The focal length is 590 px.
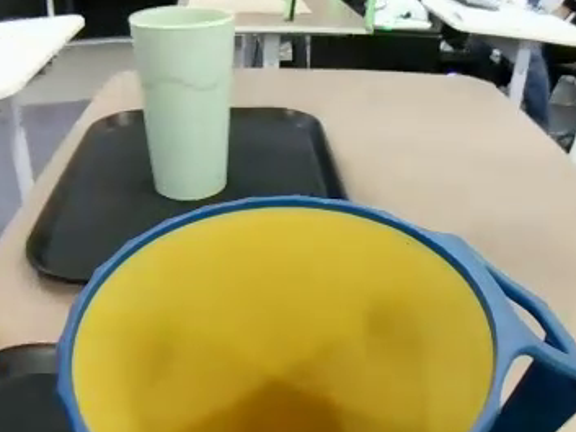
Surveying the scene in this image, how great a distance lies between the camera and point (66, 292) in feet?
1.338

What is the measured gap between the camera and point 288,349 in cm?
14.3

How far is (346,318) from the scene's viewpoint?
135 mm

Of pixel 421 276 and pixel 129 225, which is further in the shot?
pixel 129 225

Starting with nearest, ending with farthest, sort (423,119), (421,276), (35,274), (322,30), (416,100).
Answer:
(421,276)
(35,274)
(423,119)
(416,100)
(322,30)

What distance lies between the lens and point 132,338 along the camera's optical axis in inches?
4.63

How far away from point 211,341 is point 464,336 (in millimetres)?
59

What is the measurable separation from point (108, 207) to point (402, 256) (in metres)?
0.428

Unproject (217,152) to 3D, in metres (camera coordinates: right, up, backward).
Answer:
(-0.062, 0.057, -0.520)

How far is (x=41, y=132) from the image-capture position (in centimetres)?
284.8

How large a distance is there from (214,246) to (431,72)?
73.30 inches

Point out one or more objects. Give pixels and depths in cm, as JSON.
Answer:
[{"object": "mug", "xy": [288, 405], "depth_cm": 15.0}]

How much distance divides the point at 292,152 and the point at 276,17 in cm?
127.1

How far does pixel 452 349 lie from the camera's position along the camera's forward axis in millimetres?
112

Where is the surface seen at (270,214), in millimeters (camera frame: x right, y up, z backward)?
(-4, 0, -127)

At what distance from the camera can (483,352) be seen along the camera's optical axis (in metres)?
0.099

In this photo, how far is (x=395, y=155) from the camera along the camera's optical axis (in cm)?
63.0

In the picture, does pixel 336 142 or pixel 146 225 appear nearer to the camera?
pixel 146 225
